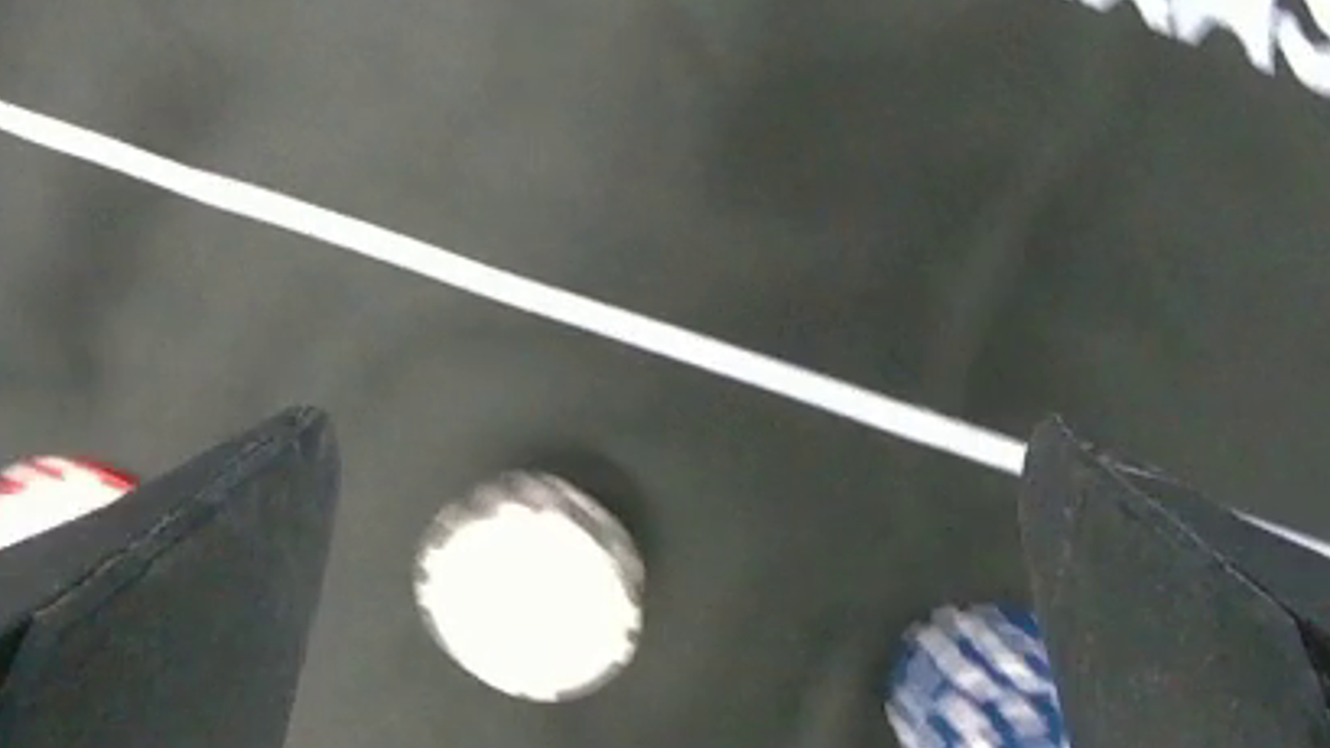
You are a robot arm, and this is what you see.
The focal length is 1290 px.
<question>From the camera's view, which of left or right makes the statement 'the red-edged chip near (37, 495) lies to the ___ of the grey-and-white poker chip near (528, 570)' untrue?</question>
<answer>Right</answer>
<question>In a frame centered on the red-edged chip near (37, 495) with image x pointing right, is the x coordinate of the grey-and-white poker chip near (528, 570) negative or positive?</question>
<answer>Positive</answer>
